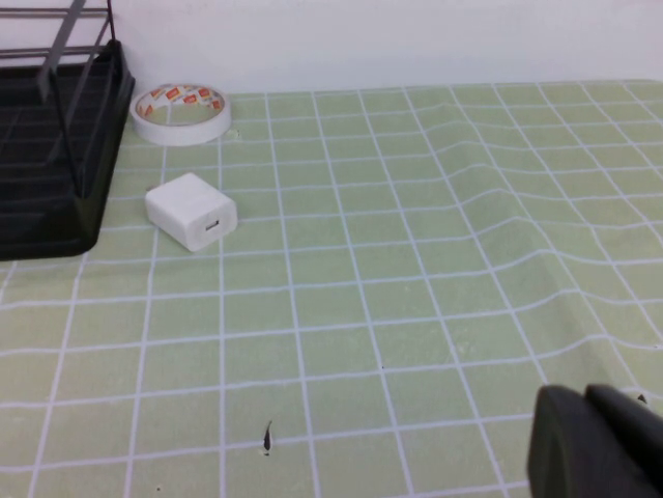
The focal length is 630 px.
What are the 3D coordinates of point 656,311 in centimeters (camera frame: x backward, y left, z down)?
(-43.6, -22.5, 3.4)

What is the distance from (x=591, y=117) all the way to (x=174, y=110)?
16.51 inches

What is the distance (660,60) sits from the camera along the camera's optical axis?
0.704m

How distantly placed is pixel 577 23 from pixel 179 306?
20.51 inches

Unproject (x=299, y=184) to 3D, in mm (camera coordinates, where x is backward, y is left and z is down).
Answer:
(-537, 25, -67)

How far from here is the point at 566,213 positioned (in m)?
0.515

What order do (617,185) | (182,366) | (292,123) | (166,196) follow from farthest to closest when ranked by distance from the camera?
(292,123) → (617,185) → (166,196) → (182,366)

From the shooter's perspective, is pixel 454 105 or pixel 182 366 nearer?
pixel 182 366

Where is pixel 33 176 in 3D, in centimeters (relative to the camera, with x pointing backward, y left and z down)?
(-45.7, 21.3, -6.2)

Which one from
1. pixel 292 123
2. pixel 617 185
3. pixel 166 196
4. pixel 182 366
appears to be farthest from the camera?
pixel 292 123

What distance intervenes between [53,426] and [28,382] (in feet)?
0.127

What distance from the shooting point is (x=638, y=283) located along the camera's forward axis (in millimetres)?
456

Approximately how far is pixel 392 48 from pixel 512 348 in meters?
0.384

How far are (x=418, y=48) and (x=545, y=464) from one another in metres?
0.620

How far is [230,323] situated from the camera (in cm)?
41.5

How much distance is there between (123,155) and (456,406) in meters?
0.368

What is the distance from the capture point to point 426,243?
483 mm

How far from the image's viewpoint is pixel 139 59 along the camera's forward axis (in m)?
0.651

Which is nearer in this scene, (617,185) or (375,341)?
(375,341)

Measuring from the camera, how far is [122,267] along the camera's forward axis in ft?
1.484

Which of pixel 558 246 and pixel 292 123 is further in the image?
pixel 292 123

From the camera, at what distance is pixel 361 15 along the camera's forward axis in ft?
2.102

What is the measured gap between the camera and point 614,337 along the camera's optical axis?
41.3cm
